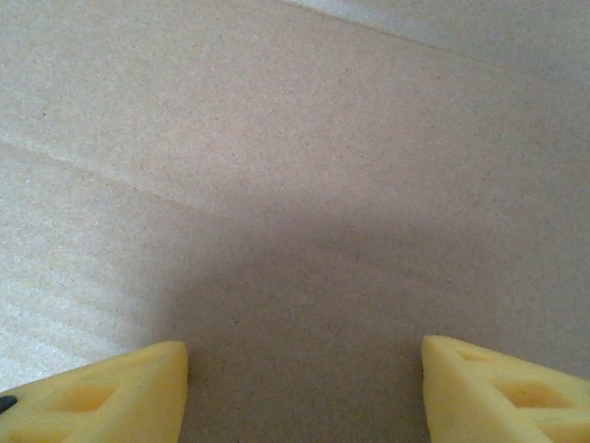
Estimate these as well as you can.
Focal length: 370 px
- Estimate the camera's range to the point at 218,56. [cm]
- around 11.0 centimeters
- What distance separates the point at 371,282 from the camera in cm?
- around 9.7 centimeters
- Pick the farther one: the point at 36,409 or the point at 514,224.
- the point at 514,224
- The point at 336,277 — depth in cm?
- around 9.8 centimeters
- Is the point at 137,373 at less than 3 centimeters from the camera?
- no
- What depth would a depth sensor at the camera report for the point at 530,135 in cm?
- around 10.3 centimeters
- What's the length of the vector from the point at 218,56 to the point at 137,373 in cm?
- around 9.0 centimeters
